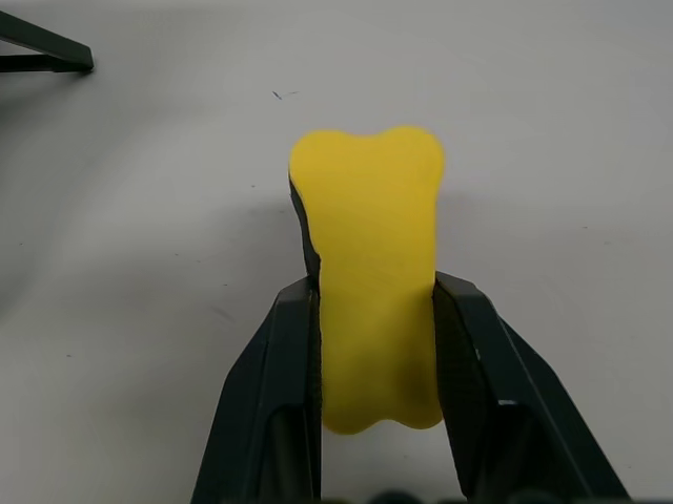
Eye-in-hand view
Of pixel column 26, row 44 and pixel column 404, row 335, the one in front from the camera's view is pixel column 404, row 335.
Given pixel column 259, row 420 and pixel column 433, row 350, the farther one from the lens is pixel column 433, row 350.
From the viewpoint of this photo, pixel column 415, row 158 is four inches away.
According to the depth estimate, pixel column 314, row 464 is three inches from the camera.
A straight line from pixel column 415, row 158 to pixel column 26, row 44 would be six inches long.
